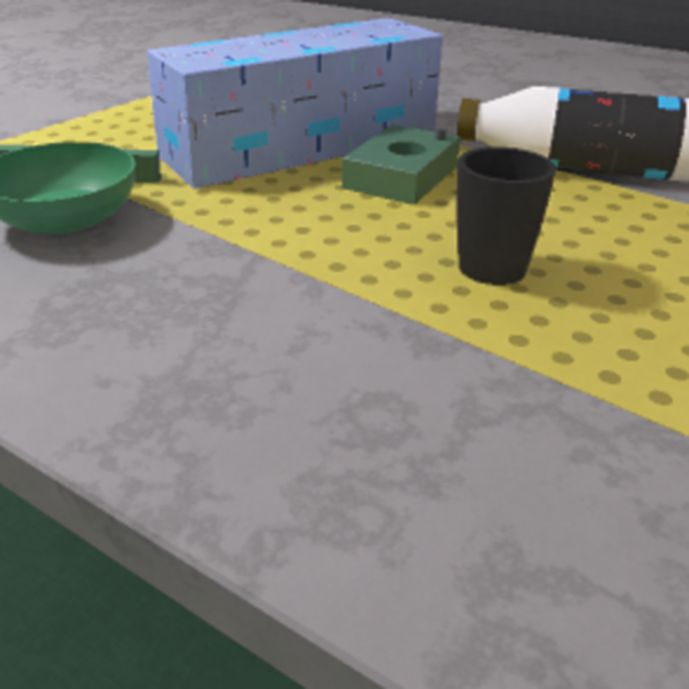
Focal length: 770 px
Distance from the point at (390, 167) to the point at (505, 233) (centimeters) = 12.3
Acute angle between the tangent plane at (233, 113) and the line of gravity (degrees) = 0
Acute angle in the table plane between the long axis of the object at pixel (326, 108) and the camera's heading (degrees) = 57
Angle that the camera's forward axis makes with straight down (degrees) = 55
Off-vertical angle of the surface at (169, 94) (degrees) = 0
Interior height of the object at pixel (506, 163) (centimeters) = 5.8
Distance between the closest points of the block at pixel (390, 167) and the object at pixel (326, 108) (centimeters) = 1.0
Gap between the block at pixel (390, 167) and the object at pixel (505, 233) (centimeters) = 6.6
